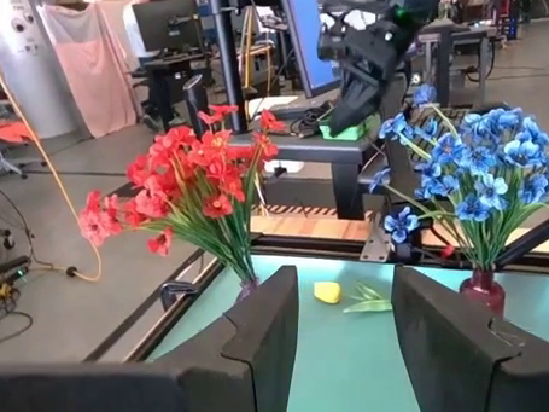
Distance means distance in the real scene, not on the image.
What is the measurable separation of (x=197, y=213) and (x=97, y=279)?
90.24 inches

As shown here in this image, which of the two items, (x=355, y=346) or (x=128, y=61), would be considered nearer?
(x=355, y=346)

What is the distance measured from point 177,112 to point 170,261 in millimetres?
2993

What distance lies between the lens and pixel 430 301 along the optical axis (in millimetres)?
78

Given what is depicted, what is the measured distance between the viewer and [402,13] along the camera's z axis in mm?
463

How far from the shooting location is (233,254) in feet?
1.715

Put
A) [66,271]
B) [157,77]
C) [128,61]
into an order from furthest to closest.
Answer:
[128,61] → [157,77] → [66,271]

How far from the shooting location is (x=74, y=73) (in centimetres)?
535.3

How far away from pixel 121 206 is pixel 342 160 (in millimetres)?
615

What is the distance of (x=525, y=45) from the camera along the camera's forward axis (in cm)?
473.4

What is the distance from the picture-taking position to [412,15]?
1.517 feet

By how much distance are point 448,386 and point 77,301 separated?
2.579 meters

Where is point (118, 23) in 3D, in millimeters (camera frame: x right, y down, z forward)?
(-2080, -2450, 5490)

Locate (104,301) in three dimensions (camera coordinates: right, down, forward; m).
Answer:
(-0.951, 0.538, 2.275)

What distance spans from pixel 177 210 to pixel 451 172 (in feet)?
1.022

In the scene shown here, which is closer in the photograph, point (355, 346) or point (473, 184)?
point (473, 184)

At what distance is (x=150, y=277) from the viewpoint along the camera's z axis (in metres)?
2.411

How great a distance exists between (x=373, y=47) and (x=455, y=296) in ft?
1.366

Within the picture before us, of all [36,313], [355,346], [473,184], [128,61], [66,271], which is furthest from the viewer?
[128,61]

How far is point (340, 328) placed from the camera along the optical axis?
1.981ft

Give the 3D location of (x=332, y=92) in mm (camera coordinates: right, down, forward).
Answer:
(183, -355, 1218)

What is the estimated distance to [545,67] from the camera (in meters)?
4.411

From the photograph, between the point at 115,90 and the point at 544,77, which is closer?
the point at 544,77
